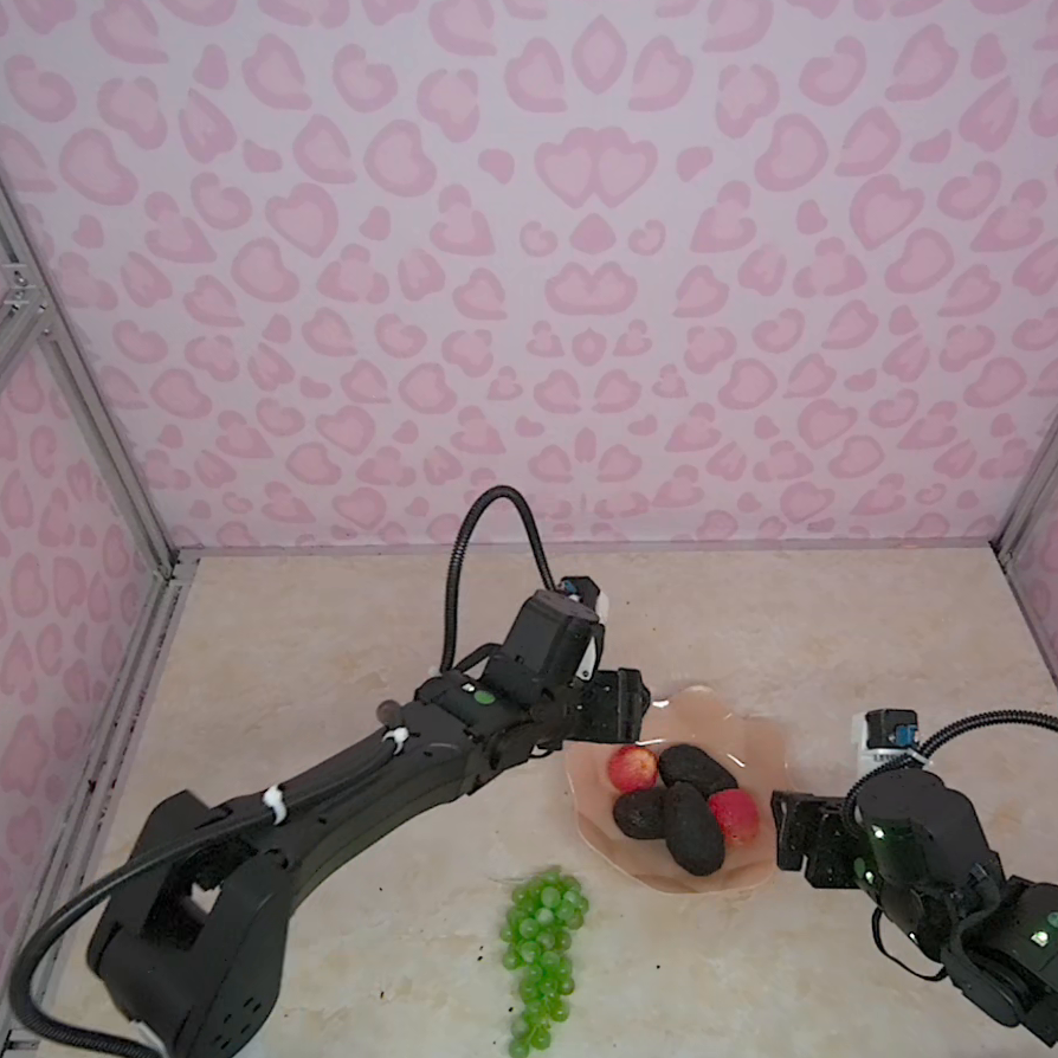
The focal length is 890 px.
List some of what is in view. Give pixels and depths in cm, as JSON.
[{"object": "dark avocado", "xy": [639, 813], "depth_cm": 91.6}, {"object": "red apple", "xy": [739, 818], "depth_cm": 90.0}, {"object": "dark avocado", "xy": [691, 830], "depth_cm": 87.8}]
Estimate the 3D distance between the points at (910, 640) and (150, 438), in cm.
100.1
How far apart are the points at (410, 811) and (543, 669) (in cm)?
15.8
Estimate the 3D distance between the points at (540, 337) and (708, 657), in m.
0.439
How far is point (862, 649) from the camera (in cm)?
112.3
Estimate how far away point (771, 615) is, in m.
1.157
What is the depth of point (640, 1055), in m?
0.820
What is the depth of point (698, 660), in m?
1.117
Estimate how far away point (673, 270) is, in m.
0.974
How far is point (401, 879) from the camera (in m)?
0.927
